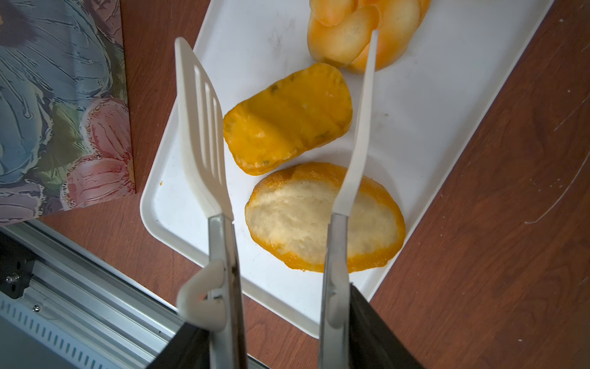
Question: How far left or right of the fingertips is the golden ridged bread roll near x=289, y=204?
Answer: Right: 0.3 centimetres.

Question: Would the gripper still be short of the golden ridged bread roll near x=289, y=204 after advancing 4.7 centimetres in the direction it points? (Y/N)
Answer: Y.

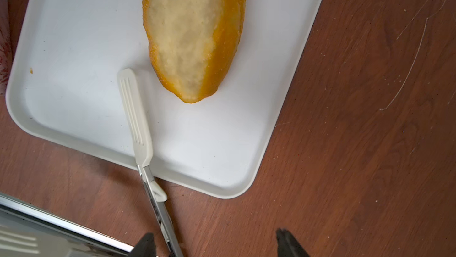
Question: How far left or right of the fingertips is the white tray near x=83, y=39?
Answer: Left: 13.8 centimetres.

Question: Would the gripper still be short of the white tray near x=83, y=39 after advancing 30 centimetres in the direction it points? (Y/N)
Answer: N.

